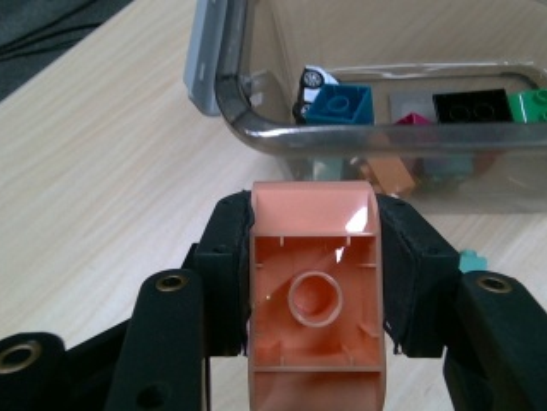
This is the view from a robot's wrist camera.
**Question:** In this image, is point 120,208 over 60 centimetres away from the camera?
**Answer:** no

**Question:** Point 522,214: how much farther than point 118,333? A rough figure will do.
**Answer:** approximately 18 centimetres

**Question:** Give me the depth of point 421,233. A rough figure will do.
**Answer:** approximately 8 centimetres

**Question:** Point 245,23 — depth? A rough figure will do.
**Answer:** approximately 18 centimetres

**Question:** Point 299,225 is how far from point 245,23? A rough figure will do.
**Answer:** approximately 13 centimetres

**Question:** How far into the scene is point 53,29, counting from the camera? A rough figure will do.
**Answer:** approximately 135 centimetres

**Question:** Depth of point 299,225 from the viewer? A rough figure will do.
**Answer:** approximately 9 centimetres

